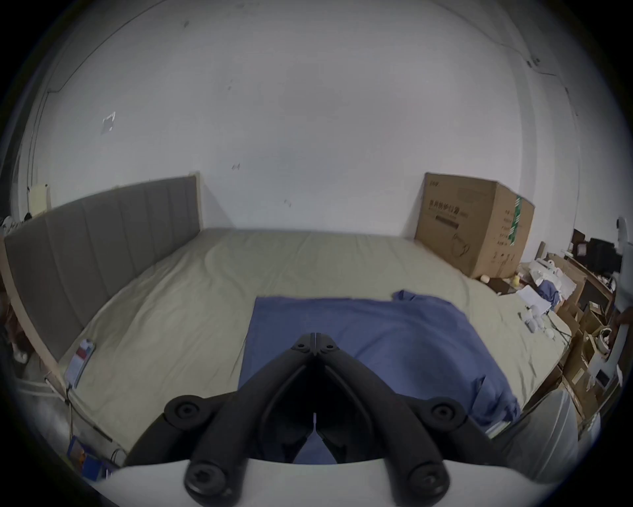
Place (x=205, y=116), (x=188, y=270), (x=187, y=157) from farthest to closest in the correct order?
(x=187, y=157) > (x=205, y=116) > (x=188, y=270)

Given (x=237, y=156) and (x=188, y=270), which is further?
(x=237, y=156)

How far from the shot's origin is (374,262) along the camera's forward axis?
2.661 feet

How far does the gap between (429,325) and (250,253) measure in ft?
2.41

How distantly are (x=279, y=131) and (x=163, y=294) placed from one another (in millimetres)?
1024

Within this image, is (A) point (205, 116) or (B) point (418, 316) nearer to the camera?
(B) point (418, 316)

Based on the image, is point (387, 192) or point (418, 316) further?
point (387, 192)

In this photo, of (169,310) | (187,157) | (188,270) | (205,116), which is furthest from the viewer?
(187,157)

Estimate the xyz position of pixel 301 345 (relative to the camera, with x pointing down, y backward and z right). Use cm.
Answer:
(5.0, -9.5, -0.8)

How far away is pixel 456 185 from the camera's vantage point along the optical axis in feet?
2.71

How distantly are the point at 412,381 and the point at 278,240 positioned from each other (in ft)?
2.81

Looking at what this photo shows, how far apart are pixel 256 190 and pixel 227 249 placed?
1.504ft

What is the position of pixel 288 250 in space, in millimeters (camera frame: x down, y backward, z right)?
(-17, -856, -128)

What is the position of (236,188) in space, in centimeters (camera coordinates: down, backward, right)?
(-41.2, -106.8, -50.8)

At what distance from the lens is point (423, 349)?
1.194 ft

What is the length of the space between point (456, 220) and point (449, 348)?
0.79 m

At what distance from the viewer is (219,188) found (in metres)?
1.05

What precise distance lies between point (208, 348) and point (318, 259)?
1.825 feet

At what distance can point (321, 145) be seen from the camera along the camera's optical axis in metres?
1.00

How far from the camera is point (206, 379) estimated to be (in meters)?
0.26

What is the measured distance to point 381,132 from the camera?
98.2 cm

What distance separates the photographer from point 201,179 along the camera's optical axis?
3.321 feet

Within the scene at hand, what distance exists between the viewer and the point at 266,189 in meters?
1.09
